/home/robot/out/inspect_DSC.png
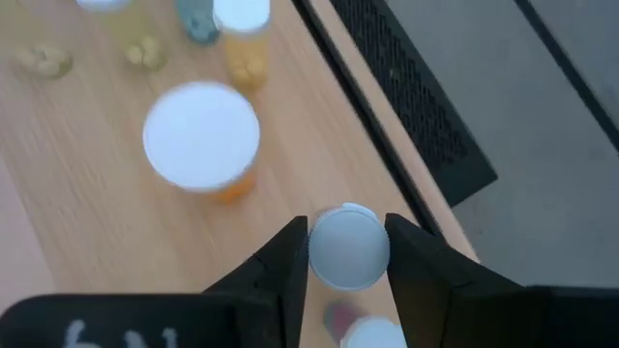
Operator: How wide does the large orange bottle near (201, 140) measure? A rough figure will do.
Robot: 44 millimeters
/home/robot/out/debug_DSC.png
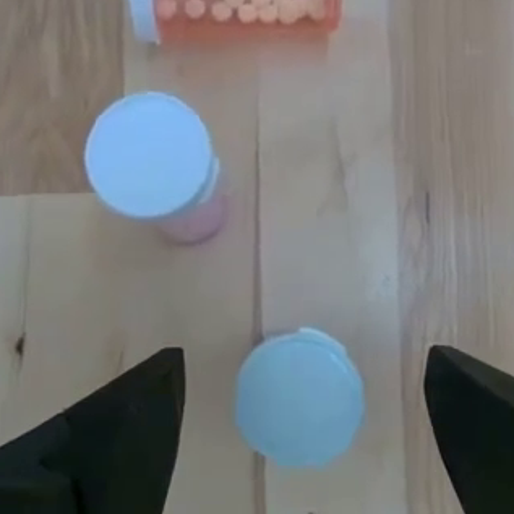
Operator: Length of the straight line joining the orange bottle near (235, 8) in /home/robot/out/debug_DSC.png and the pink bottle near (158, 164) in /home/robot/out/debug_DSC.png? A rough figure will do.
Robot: 89 millimeters
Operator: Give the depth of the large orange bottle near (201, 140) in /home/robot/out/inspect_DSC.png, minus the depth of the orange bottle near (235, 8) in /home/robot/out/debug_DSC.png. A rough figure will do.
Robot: -46 millimeters
